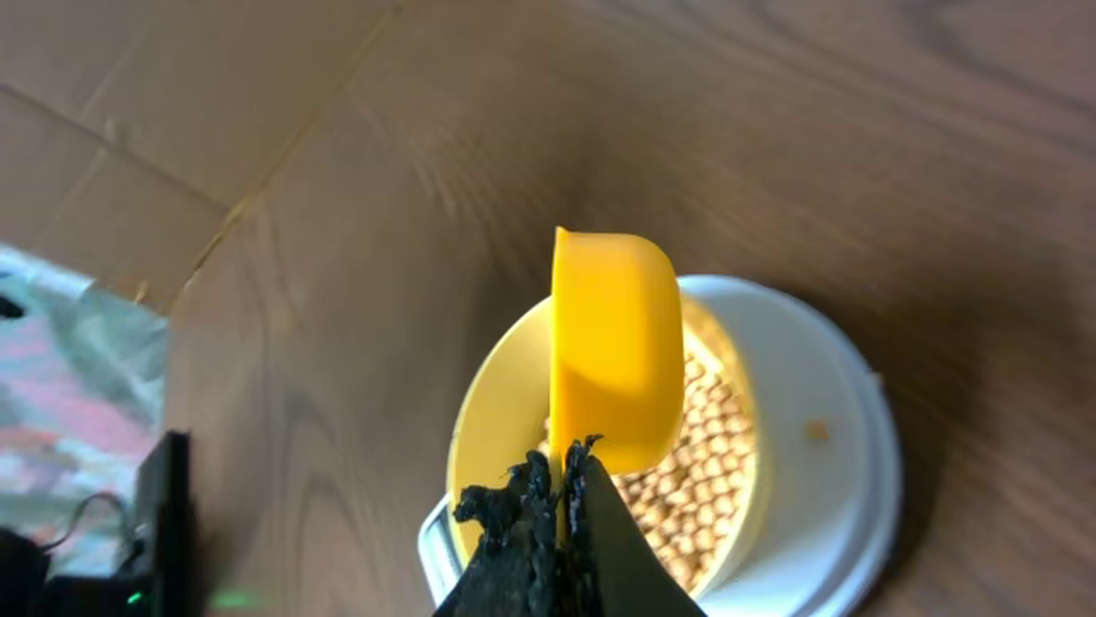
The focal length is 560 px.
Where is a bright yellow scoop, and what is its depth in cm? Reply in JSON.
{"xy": [619, 359], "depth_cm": 12.7}
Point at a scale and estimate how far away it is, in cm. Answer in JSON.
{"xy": [805, 575], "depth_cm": 16.8}
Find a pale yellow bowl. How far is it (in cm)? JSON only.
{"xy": [504, 410], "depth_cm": 22.8}
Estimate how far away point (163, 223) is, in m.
0.822
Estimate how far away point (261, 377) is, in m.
0.556
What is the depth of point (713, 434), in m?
0.195
